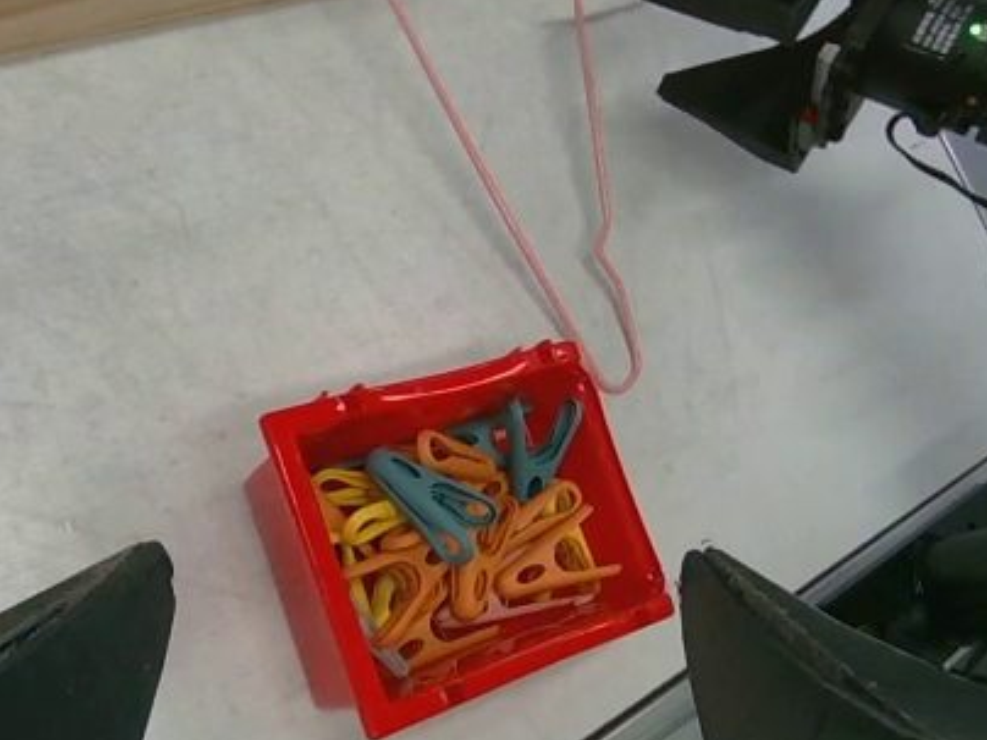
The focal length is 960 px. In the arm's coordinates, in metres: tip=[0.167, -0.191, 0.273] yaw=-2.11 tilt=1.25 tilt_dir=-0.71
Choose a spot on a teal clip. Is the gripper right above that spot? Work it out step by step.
Teal clip: at (436, 504)
Going straight down, the gripper lands at: (150, 685)
Offset right in the image: about 0.090 m
Offset up in the image: about 0.069 m
Image right, in the arm's axes = (cos(yaw), sin(yaw)) = (cos(-2.11), sin(-2.11)) = (-0.513, -0.858)
Image up, in the arm's axes = (-sin(yaw), cos(yaw)) = (0.858, -0.513)
Move = offset right * image right + offset up * image up = 0.090 * (-0.513, -0.858) + 0.069 * (0.858, -0.513) = (0.013, -0.113) m
Target = tip + move = (0.167, -0.191) + (0.013, -0.113) = (0.180, -0.304) m
Distance to move = sqrt(0.013^2 + (-0.113)^2) = 0.114 m
Lined up (within 0.02 m)? 0.114 >= 0.02, so no
